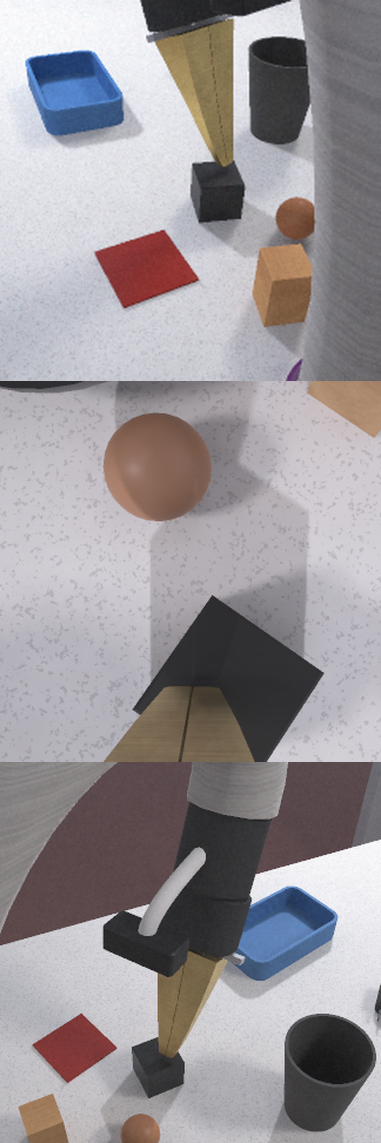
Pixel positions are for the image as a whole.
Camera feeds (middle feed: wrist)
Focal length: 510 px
Operator: Before grasping the block located at (240, 673), what lateral and vertical alignment move is needed? Tell me briefly.
Robot: Jog 1.3 centimetres right and 0.3 centimetres up.
Operator: Quick check: fingertips to the block located at (240, 673), along the approach axis, how far? Tell me briefly.
Robot: The block located at (240, 673): 0.7 centimetres.
